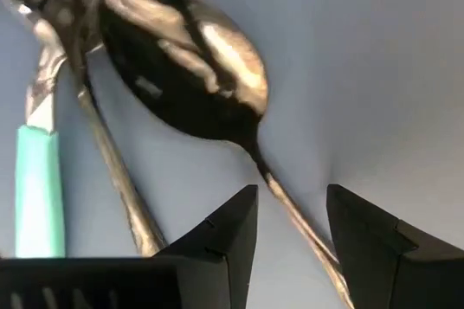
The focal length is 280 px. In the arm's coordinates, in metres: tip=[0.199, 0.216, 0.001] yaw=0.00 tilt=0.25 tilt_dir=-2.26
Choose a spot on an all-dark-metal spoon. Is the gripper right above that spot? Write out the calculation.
All-dark-metal spoon: at (188, 58)
Going straight down, the gripper lands at: (302, 194)
Error right in the image ≈ -0.039 m
Error up in the image ≈ 0.052 m
Image right, in the arm's axes = (cos(yaw), sin(yaw)) = (cos(0.00), sin(0.00)) = (1.000, 0.000)
Image up, in the arm's axes = (-sin(yaw), cos(yaw)) = (0.000, 1.000)
Move = error right × image right + error up × image up = -0.039 × (1.000, 0.000) + 0.052 × (0.000, 1.000) = (-0.039, 0.052) m
Goal = tip + move = (0.199, 0.216) + (-0.039, 0.052) = (0.160, 0.268) m
Distance to move = √((-0.039)² + 0.052²) = 0.065 m
Lined up (within 0.02 m)? 0.065 ≥ 0.02, so no
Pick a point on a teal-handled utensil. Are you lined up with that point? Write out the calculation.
Teal-handled utensil: at (39, 188)
Going straight down, the gripper lands at: (302, 194)
Error right in the image ≈ -0.101 m
Error up in the image ≈ 0.004 m
Image right, in the arm's axes = (cos(yaw), sin(yaw)) = (cos(0.00), sin(0.00)) = (1.000, 0.000)
Image up, in the arm's axes = (-sin(yaw), cos(yaw)) = (0.000, 1.000)
Move = error right × image right + error up × image up = -0.101 × (1.000, 0.000) + 0.004 × (0.000, 1.000) = (-0.101, 0.004) m
Goal = tip + move = (0.199, 0.216) + (-0.101, 0.004) = (0.098, 0.220) m
Distance to move = √((-0.101)² + 0.004²) = 0.101 m
Lined up (within 0.02 m)? 0.101 ≥ 0.02, so no
